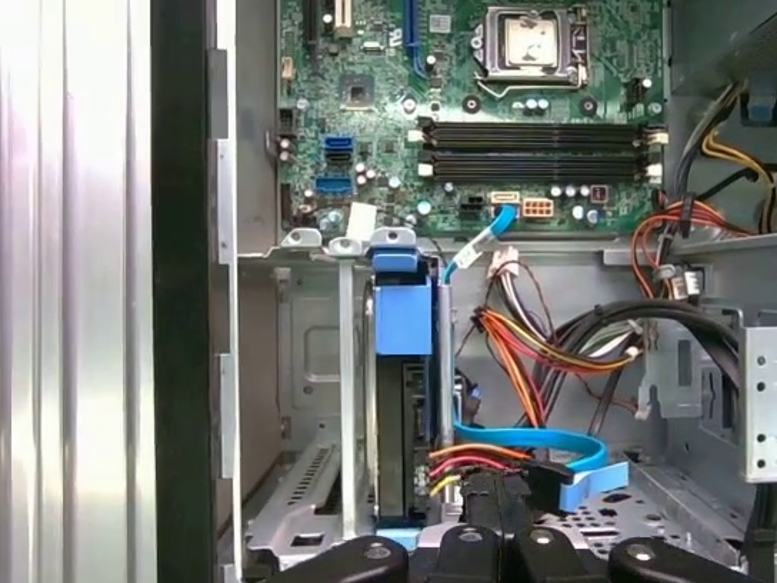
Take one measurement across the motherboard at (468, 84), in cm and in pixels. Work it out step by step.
Physical span ~ 24.6 cm
Edge pixels: (279, 84), (662, 84)
Span in pixels = 662 - 279 = 383 px
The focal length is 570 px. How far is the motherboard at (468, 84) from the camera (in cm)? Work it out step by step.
Depth = focal length * physical span / span in pixels = 570 * 24.6 / 383 = 36.6 cm
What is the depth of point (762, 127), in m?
0.38
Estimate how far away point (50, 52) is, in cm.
35.9
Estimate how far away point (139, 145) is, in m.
0.36
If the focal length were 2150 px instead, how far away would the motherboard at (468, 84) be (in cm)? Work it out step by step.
Depth = focal length * physical span / span in pixels = 2150 * 24.6 / 383 = 138.1 cm
